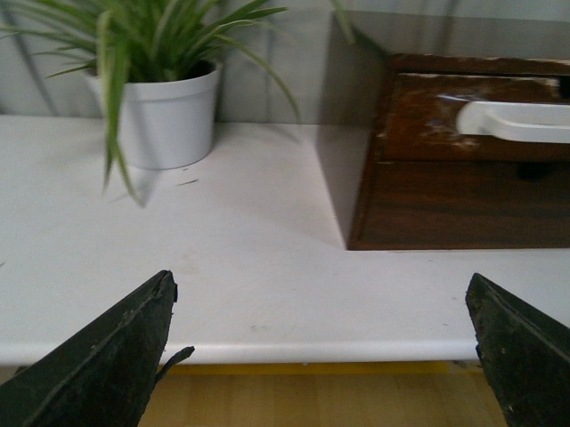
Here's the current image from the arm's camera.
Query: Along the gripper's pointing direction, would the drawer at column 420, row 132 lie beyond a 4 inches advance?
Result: Yep.
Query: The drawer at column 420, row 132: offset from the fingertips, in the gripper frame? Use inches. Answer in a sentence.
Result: In the end effector's own frame, reaching the drawer at column 420, row 132 takes a move of 4.5 inches to the right, 1.0 inches down and 9.4 inches forward.
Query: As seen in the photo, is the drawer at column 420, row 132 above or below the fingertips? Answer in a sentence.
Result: In the photo, the drawer at column 420, row 132 is above the fingertips.
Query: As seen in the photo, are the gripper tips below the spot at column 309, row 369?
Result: Nope.
